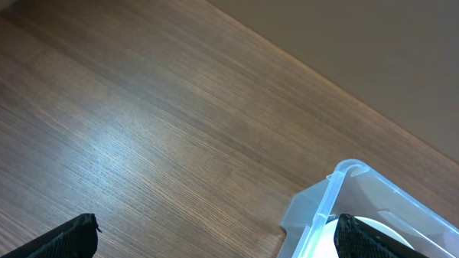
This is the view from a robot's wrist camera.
Input: Along the viewing direction, how far away is the container near (356,192)?
Options: 0.47 meters | 0.69 meters | 0.23 meters | 0.33 meters
Output: 0.33 meters
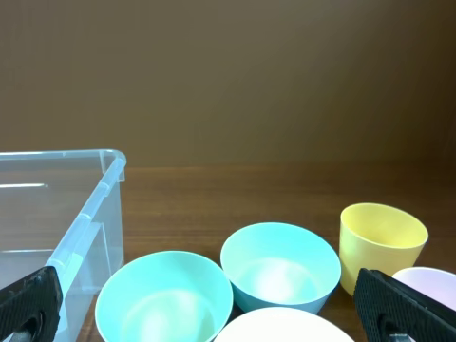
Input: Along the viewing direction, how far away is the yellow cup near (384,234)?
Options: 0.16 meters | 0.34 meters
Output: 0.34 meters
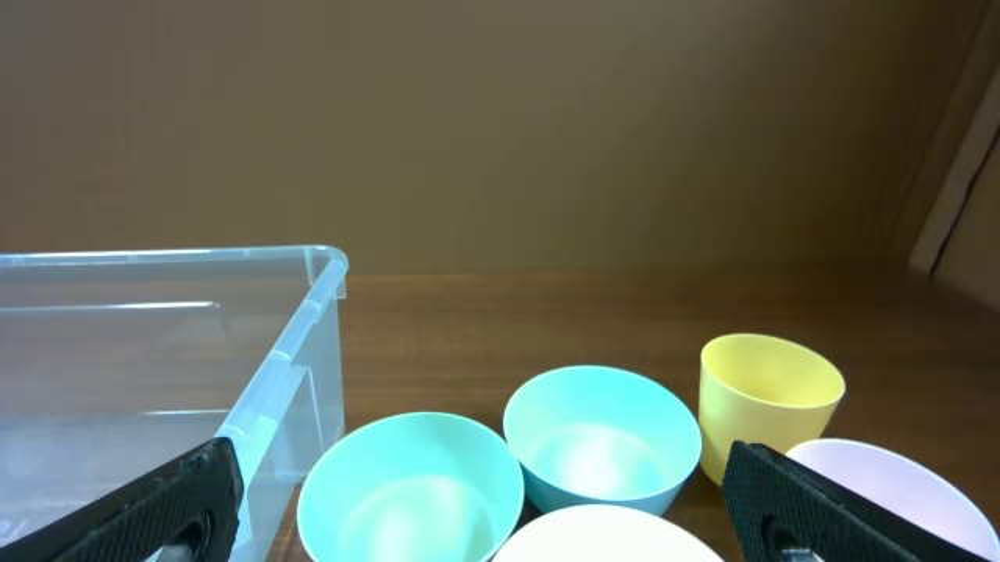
Input: Along the viewing direction, how far away is the mint-green bowl near (411,498)?
Options: 0.56 meters | 0.32 meters | 1.01 meters | 1.80 meters
Output: 0.32 meters
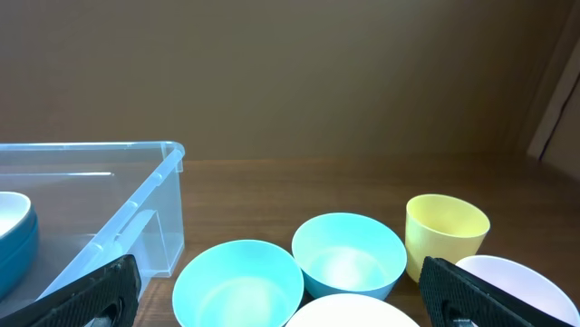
Input: Along the viewing direction, how far away is the yellow cup near (448,223)?
Options: 0.73 meters | 0.34 meters | 1.59 meters
Output: 0.34 meters
